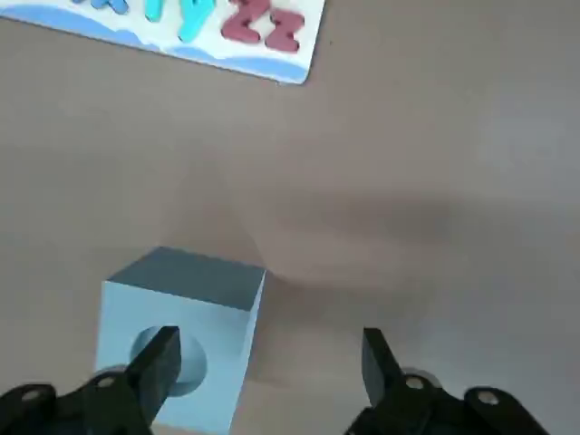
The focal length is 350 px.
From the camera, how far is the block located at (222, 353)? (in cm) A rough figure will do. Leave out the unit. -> 22
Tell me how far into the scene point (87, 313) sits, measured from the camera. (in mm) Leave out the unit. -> 295
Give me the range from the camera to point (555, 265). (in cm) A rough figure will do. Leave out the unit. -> 27
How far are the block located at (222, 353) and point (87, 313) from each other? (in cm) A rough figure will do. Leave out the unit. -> 15
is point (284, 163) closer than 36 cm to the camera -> Yes
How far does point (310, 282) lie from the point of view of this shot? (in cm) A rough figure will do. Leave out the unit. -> 28
